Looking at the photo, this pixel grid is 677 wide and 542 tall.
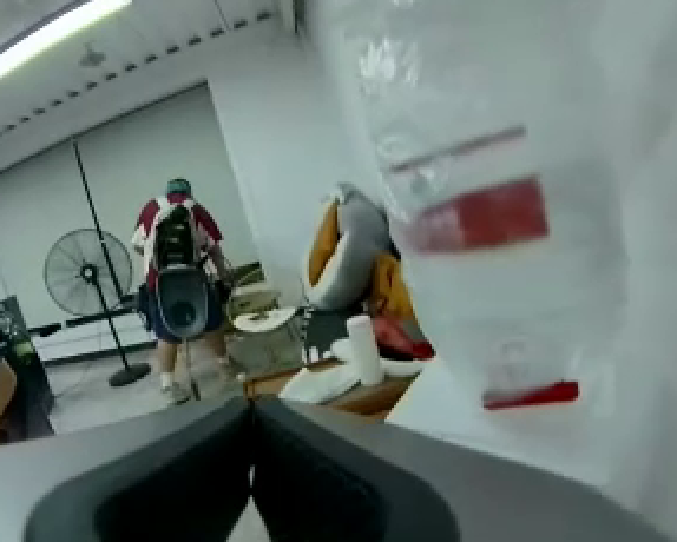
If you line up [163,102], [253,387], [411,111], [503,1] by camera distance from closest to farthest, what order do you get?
[503,1] → [411,111] → [253,387] → [163,102]

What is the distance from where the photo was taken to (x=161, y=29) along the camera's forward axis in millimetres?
2390

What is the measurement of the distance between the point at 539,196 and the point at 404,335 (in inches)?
30.32

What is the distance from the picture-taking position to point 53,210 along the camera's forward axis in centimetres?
318.4

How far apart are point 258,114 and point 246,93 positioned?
0.25m

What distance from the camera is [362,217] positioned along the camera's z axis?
2095mm

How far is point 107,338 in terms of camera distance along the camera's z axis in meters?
3.41

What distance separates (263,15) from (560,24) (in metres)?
3.54

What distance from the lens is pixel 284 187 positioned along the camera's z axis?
3.23 m

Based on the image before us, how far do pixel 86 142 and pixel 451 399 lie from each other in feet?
13.98

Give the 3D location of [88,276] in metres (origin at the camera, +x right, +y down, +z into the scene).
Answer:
(-2.134, 0.105, 2.588)

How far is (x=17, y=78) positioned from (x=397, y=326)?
354.2 centimetres

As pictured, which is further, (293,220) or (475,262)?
(293,220)

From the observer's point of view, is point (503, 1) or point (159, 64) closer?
point (503, 1)

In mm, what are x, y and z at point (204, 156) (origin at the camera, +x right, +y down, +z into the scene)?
(-1351, -1162, 3295)

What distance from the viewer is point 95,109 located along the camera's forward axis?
2.91 metres

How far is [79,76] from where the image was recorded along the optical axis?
248.6 cm

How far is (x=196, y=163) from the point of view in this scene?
3303 millimetres

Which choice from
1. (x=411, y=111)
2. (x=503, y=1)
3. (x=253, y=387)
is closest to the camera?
(x=503, y=1)

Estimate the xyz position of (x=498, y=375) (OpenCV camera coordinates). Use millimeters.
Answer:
(185, 121, 404)

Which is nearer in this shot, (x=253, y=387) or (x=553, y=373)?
(x=553, y=373)

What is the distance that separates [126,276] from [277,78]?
2643 millimetres

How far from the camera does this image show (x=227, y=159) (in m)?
3.31
